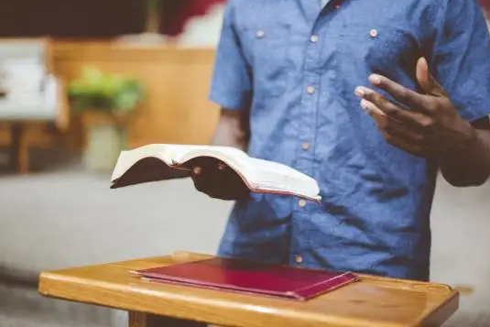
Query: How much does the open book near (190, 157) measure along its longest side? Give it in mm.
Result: My estimate is 299 millimeters.
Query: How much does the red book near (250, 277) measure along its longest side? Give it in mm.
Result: My estimate is 316 millimeters.
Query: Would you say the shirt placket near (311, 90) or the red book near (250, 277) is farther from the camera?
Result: I'd go with the shirt placket.
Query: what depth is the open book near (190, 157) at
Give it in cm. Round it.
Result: Estimated at 176 centimeters.
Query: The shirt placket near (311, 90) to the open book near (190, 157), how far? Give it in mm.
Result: Looks like 361 millimeters.
